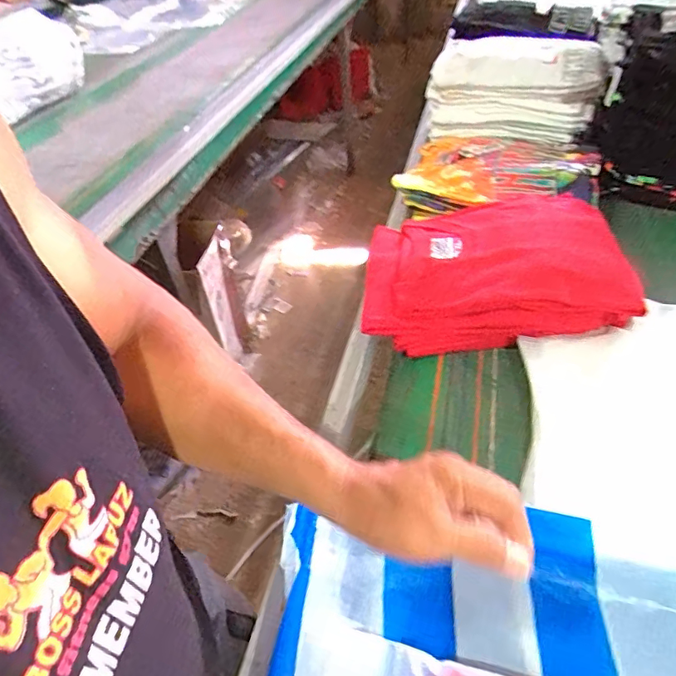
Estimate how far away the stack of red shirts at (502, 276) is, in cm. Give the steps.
Edges: (360, 326), (638, 277)
Real size ≈ 37.4 cm
Size in pixels = √((638 - 360)² + (326 - 277)²) = 282 px
Focal length ≈ 490 px
Distance = focal length × real size / size in pixels = 490 × 37.4 / 282 = 65.0 cm
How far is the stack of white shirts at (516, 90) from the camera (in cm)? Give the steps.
Edges: (427, 84), (603, 94)
Real size ≈ 34.9 cm
Size in pixels = √((603 - 427)² + (94 - 84)²) = 176 px
Distance = focal length × real size / size in pixels = 490 × 34.9 / 176 = 97.2 cm
